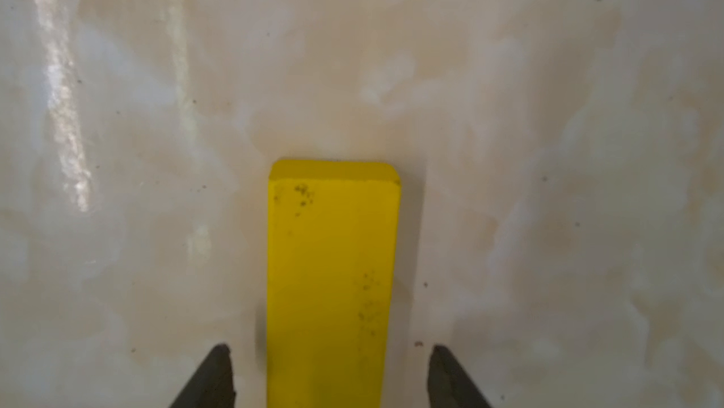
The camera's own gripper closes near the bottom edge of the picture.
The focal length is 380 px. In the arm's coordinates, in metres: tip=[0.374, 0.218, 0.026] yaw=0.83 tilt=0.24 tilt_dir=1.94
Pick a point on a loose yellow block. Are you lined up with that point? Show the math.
Loose yellow block: pixel (330, 272)
Spot straight below the gripper: (340, 368)
Offset right in the image ≈ -0.003 m
Offset up in the image ≈ 0.026 m
Image right, in the arm's axes = (cos(yaw), sin(yaw)) = (cos(0.83), sin(0.83)) = (0.675, 0.738)
Image up, in the arm's axes = (-sin(yaw), cos(yaw)) = (-0.738, 0.675)
Move = offset right * image right + offset up * image up = -0.003 * (0.675, 0.738) + 0.026 * (-0.738, 0.675) = (-0.021, 0.015) m
Target = tip + move = (0.374, 0.218) + (-0.021, 0.015) = (0.353, 0.233) m
Length of the move = sqrt((-0.021)^2 + 0.015^2) = 0.026 m
Lined up (within 0.02 m)? 0.026 >= 0.02, so no
